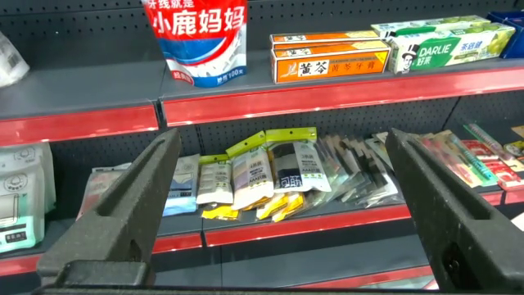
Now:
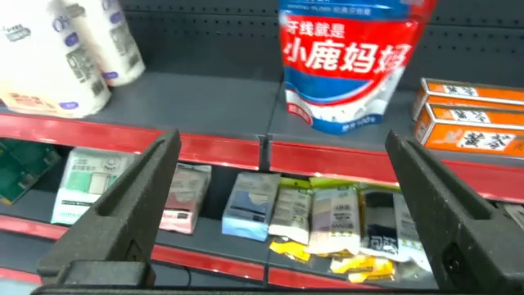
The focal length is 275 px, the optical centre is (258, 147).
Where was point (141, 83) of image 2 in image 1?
[28, 81]
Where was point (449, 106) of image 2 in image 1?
[286, 49]
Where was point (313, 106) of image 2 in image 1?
[190, 66]
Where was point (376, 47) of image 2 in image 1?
[219, 10]
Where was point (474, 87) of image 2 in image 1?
[304, 34]
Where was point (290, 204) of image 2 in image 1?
[212, 175]
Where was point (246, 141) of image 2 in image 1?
[141, 107]
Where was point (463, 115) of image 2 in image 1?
[294, 52]
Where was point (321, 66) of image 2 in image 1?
[184, 32]
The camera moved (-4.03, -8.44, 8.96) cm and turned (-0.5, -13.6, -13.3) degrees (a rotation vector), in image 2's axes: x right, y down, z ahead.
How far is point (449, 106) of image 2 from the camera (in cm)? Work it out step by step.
In image 1: (286, 49)
Lens distortion: small
With the camera's turn undone = (286, 49) rotated by (0.5, 13.6, 13.3) degrees = (379, 57)
Shift in x = 379 - 449 = -70 px
Pixels from centre = 379 - 258 = 121 px
Depth = (focal length * move right - pixels from centre * move ahead) / shift = (275 * (-4.03) - 121 * 8.96) / (-70) = (-1108.25 - 1084.16) / (-70) = -2192.41 / (-70) = 31.3 cm
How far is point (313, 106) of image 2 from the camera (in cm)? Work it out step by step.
In image 1: (190, 66)
Lens distortion: small
With the camera's turn undone = (190, 66) rotated by (0.5, 13.6, 13.3) degrees = (276, 59)
Shift in y = 59 - 106 = -47 px
Pixels from centre = 59 - 147 = -88 px
Depth = (focal length * move down - pixels from centre * move ahead) / shift = (275 * (-8.44) - (-88) * 8.96) / (-47) = (-2321 - (-788.48)) / (-47) = -1532.52 / (-47) = 32.6 cm
